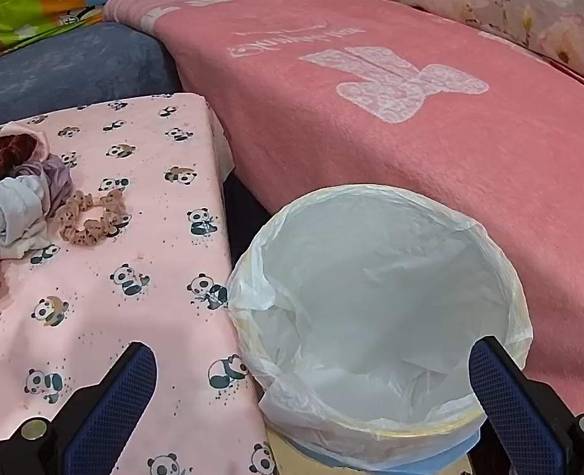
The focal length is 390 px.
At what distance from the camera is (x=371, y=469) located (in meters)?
0.23

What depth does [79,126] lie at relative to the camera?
1.559 feet

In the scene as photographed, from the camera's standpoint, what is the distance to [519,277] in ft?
1.04

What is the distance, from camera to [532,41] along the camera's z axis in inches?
28.65

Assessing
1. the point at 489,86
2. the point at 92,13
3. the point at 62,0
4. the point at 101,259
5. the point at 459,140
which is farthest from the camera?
the point at 92,13

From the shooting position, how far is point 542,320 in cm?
30.7

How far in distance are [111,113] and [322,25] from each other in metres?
0.45

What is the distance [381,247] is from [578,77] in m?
0.74

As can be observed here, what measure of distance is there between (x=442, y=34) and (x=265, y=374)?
0.80 metres

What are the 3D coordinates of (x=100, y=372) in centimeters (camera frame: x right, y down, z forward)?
(-14.0, 9.7, 24.6)

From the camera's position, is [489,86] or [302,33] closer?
[489,86]

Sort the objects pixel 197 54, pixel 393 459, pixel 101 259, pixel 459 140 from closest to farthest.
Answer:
1. pixel 393 459
2. pixel 101 259
3. pixel 459 140
4. pixel 197 54

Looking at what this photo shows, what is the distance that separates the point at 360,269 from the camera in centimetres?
44.8

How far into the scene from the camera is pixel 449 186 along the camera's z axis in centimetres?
36.1

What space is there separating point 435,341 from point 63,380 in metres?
0.39

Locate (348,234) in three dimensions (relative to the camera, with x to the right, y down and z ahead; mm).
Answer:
(61, -4, 413)

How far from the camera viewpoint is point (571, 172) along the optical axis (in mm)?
393

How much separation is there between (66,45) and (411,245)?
964mm

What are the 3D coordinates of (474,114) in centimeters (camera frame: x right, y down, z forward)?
(24.5, -16.7, 46.6)

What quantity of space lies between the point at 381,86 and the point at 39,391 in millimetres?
518

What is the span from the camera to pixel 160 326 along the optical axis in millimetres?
277

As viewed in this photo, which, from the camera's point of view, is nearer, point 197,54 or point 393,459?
point 393,459

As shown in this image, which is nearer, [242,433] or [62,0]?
[242,433]
